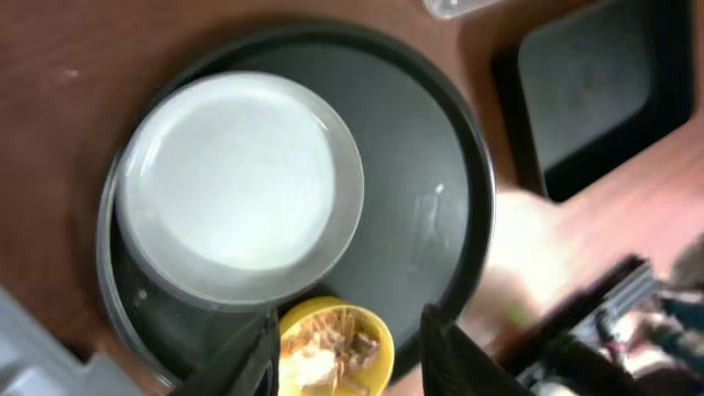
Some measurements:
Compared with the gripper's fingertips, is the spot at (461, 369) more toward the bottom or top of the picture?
The spot at (461, 369) is closer to the bottom edge than the gripper's fingertips.
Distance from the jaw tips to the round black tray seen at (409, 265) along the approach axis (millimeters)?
It's 240 mm.
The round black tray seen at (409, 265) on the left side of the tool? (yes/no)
no
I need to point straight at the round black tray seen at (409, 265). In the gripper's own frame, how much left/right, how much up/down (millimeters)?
It's 61 mm to the right and 159 mm down in the gripper's frame.
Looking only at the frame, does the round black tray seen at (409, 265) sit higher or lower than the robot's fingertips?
The round black tray seen at (409, 265) is higher in the frame.
